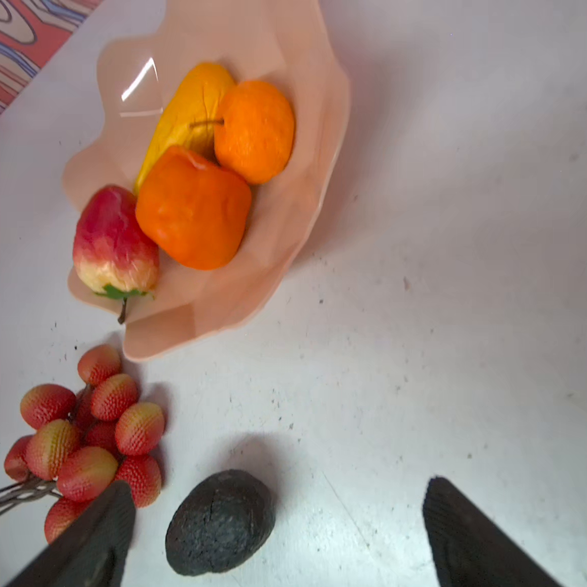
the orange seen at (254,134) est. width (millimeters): 50
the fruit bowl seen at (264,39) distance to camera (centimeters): 22.9
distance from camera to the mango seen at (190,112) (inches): 9.5
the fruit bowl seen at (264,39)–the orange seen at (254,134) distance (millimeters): 71
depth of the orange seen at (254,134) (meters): 0.211
